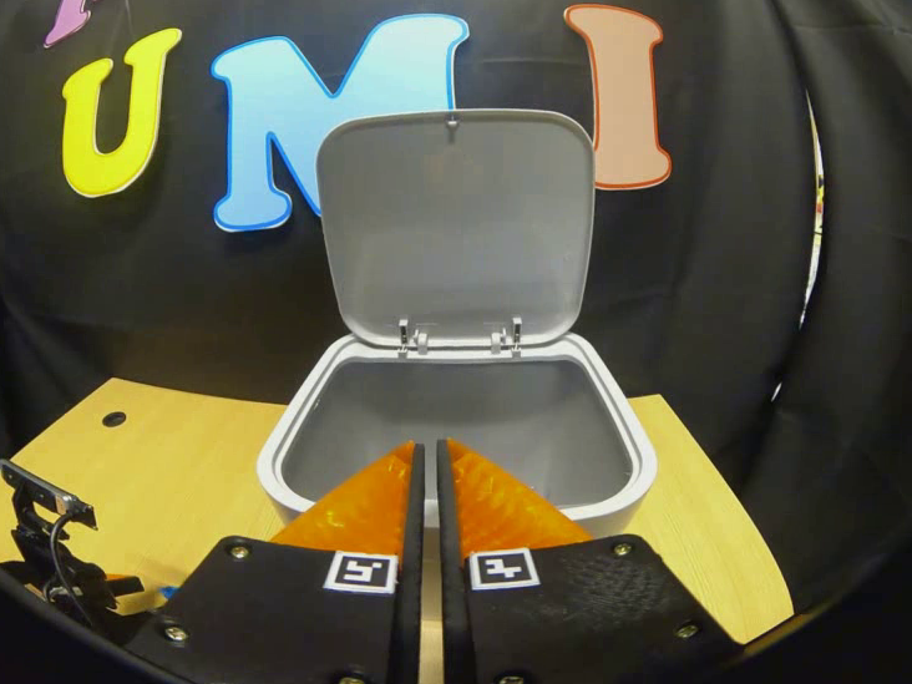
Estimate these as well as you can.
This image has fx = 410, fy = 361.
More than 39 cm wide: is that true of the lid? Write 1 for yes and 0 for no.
0
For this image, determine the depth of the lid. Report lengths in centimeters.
24.2 cm
